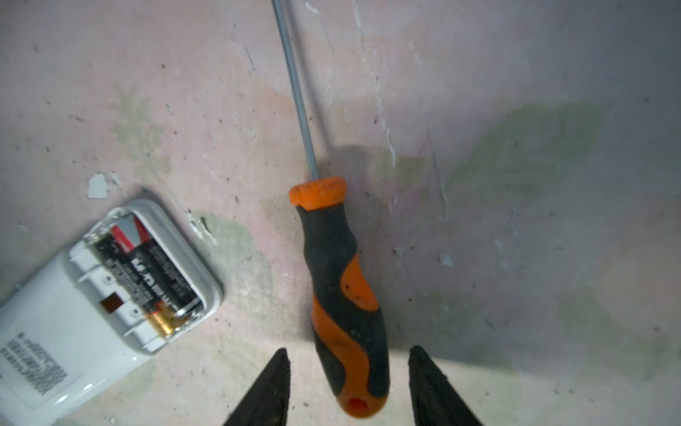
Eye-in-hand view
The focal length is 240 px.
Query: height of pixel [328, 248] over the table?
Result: 16 millimetres
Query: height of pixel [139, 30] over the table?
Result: 0 millimetres
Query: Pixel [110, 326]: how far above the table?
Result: 17 millimetres
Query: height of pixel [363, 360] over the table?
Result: 24 millimetres
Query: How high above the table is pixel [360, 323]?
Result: 21 millimetres
